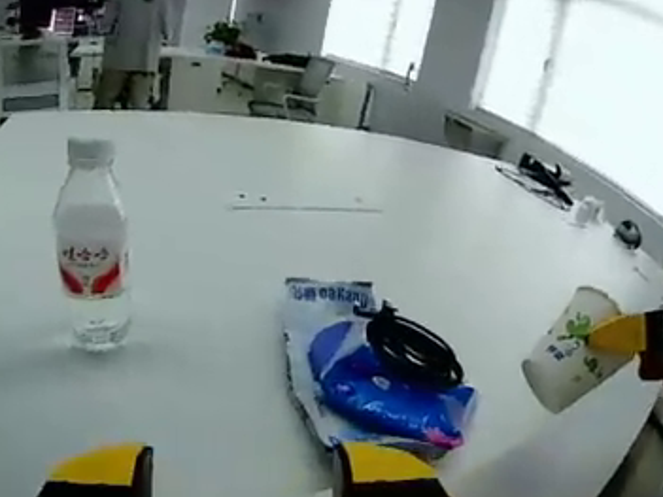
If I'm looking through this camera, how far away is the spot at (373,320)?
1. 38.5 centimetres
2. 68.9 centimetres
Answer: 1
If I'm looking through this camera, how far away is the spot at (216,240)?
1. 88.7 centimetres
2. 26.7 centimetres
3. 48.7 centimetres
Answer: 3
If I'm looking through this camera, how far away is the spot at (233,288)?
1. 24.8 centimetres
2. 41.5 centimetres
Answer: 2
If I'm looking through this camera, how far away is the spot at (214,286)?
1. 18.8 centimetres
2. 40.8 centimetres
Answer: 2
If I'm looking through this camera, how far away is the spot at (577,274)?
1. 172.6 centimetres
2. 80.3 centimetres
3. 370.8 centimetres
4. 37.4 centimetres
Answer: 2
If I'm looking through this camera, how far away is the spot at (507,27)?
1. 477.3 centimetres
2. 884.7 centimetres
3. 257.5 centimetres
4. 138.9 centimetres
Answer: 3
